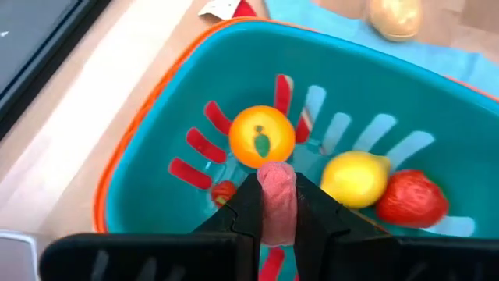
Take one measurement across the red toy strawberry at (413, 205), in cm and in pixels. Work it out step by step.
Physical size ≈ 3.8 cm
Edge pixels: (403, 225), (427, 178)
Apparent size = √((427 − 403)² + (225 − 178)²) = 53 px
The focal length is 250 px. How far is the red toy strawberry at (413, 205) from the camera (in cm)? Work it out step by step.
Distance from the camera = focal length × physical size ÷ apparent size = 250 × 3.8 ÷ 53 = 17.9 cm
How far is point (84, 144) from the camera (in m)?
0.258
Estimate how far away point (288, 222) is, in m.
0.088
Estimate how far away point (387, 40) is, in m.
0.263
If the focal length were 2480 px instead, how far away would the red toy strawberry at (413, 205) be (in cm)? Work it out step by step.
Distance from the camera = focal length × physical size ÷ apparent size = 2480 × 3.8 ÷ 53 = 177.8 cm
